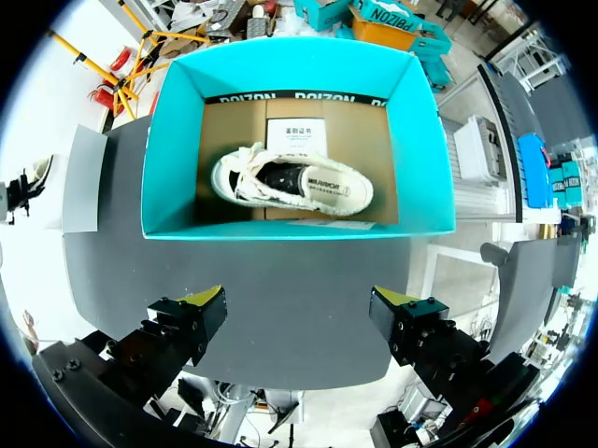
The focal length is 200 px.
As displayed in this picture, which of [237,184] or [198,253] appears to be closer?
[237,184]

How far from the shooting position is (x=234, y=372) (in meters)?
0.351

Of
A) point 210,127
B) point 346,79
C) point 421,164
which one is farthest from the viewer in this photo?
point 210,127

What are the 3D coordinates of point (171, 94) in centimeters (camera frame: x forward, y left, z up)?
(21.5, 20.4, 20.2)

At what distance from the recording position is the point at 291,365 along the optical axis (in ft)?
1.156

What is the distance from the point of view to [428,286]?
0.563 metres

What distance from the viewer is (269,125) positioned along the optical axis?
34.6cm

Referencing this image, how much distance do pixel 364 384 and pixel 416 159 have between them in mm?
531

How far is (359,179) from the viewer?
0.307 meters

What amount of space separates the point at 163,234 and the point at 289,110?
1.017 feet

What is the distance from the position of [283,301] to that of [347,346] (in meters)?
0.177

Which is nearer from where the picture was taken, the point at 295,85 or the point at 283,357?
the point at 295,85

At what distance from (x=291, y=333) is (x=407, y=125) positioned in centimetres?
44.7

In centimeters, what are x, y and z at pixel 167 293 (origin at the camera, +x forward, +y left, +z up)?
(34.8, 29.5, -15.9)

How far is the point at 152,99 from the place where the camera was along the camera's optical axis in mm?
787

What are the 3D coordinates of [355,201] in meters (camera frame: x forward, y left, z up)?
(0.308, -0.089, 0.034)

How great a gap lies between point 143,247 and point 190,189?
20.2cm

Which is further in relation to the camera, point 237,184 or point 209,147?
point 209,147

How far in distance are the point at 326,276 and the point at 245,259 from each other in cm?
15.2

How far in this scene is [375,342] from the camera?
1.163 feet

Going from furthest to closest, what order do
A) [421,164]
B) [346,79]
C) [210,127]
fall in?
1. [210,127]
2. [346,79]
3. [421,164]

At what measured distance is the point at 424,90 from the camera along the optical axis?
0.667ft

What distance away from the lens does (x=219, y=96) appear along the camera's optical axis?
315mm
